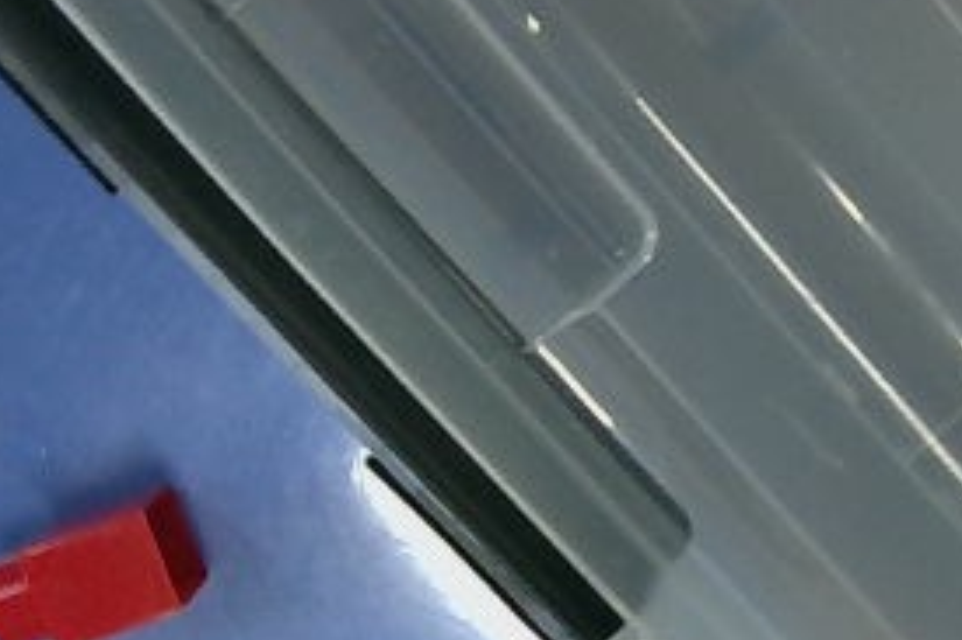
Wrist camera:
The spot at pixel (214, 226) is 17.3 cm above the tabletop.
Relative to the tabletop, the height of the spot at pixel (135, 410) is 0.0 cm.
